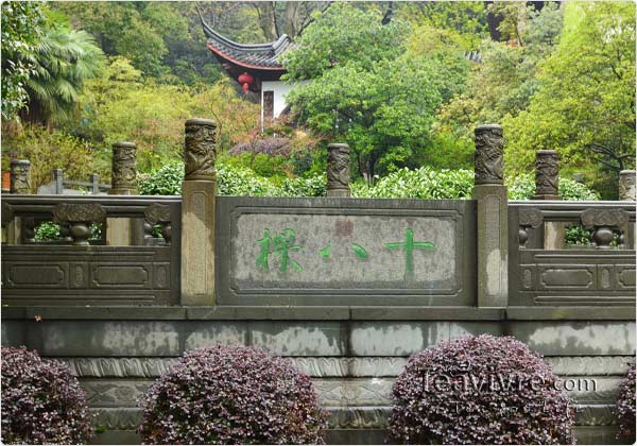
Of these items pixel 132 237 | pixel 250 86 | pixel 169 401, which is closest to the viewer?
pixel 169 401

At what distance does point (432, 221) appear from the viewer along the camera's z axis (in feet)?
23.2

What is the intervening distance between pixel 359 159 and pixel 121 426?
17.7m

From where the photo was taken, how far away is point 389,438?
6531 mm

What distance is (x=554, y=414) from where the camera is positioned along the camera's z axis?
19.7 ft

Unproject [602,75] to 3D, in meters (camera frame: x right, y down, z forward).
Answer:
(6.38, -3.30, 18.03)

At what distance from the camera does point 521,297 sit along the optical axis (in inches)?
277

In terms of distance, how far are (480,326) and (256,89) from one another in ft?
91.8

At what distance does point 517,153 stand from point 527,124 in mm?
720

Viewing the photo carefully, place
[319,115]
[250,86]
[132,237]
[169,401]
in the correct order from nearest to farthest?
1. [169,401]
2. [132,237]
3. [319,115]
4. [250,86]

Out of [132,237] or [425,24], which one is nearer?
[132,237]

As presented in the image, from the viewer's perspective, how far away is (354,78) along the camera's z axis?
75.2 ft

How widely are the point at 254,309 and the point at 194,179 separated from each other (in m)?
1.21

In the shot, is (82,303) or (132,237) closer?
(82,303)

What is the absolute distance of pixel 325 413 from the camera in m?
6.41

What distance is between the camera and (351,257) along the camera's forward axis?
7020mm

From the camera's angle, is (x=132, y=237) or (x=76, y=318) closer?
(x=76, y=318)

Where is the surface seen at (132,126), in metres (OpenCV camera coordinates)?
(-5.80, -2.99, 24.98)

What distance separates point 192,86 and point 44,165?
430 inches

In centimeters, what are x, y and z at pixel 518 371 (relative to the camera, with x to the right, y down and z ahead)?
(150, 111, 601)

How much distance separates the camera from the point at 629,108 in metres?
17.9

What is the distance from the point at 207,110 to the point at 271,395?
21842 mm

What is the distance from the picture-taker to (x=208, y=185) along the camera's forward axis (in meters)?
6.80
